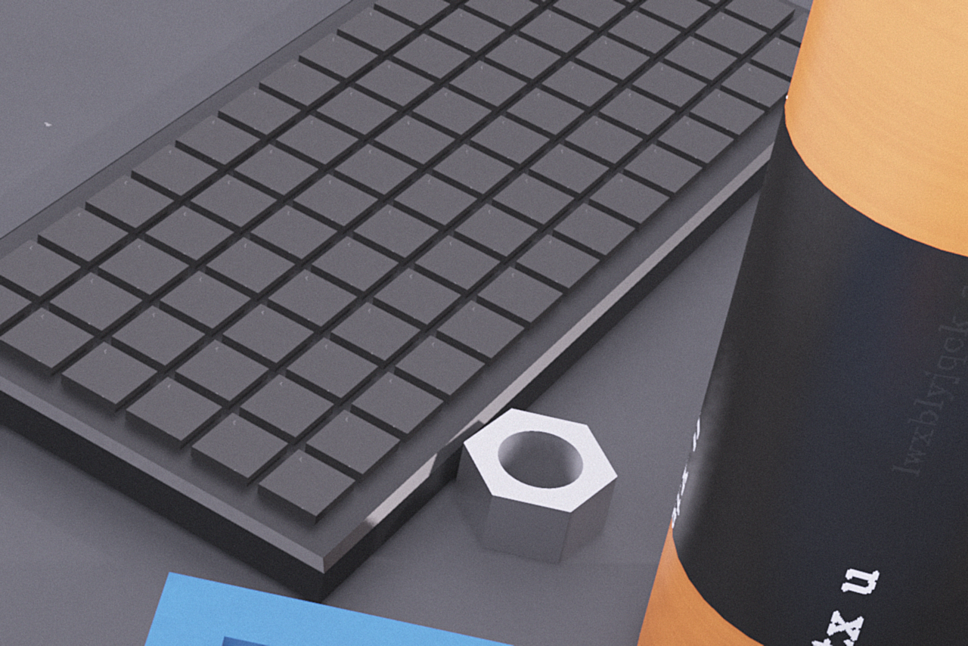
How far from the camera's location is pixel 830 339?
54.1 centimetres

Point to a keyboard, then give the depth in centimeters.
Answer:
(378,256), 71.1 centimeters

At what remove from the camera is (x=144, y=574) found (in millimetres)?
632

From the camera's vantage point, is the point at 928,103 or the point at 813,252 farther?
the point at 813,252

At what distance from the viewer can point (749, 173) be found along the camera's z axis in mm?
775

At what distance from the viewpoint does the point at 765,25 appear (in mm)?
829

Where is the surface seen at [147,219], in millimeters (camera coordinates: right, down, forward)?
(-85, -26, 707)

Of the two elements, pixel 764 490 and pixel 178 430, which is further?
pixel 178 430

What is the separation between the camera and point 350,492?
643mm

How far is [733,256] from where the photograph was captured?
0.77 metres

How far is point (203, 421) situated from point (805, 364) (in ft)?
0.54

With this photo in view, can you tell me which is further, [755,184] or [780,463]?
[755,184]

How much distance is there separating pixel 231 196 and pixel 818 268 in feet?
0.74

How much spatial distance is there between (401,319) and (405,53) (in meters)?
0.12

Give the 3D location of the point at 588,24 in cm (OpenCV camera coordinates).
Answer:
(3.1, -8.7, 81.5)

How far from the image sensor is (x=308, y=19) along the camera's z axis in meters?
0.82

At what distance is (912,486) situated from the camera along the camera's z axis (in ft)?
1.81

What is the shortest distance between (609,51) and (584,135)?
0.04m
